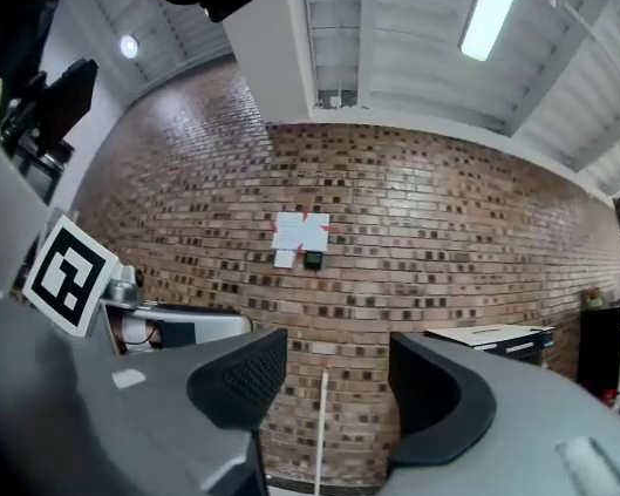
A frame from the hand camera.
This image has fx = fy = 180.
range to the spot at (x=206, y=246) (mm) = 1054
paper position in the image = (x=301, y=229)
